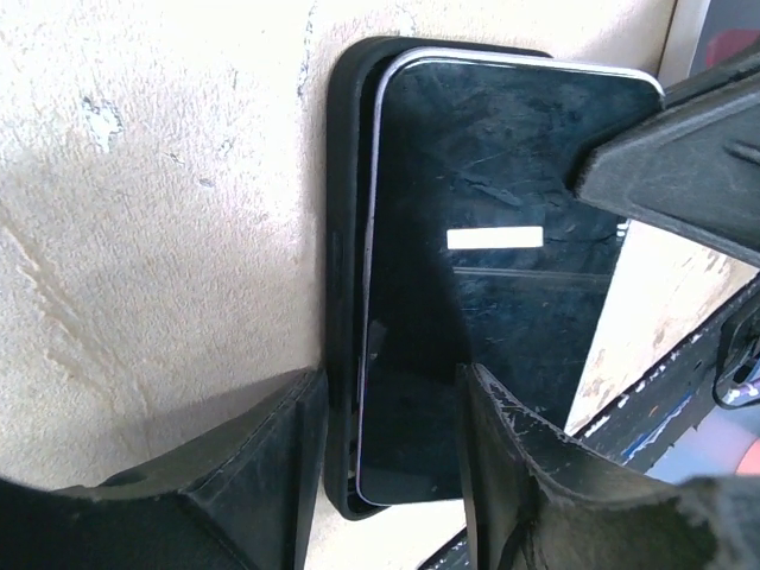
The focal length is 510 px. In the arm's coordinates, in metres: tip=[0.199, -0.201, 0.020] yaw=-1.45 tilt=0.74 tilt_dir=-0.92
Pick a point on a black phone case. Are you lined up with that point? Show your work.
Black phone case: pixel (358, 70)
Where the gripper would land if lowered vertically: (393, 376)
Error right in the picture ≈ -0.005 m
Error up in the picture ≈ 0.081 m
Picture right, in the arm's axes = (cos(yaw), sin(yaw)) = (cos(-1.45), sin(-1.45)) = (0.121, -0.993)
Picture up, in the arm's axes = (-sin(yaw), cos(yaw)) = (0.993, 0.121)
Move = error right · picture right + error up · picture up = -0.005 · (0.121, -0.993) + 0.081 · (0.993, 0.121) = (0.080, 0.015) m
Goal = tip + move = (0.199, -0.201) + (0.080, 0.015) = (0.279, -0.186) m
Length of the move = √(0.080² + 0.015²) = 0.081 m
Lined up (within 0.02 m)? 0.081 ≥ 0.02, so no
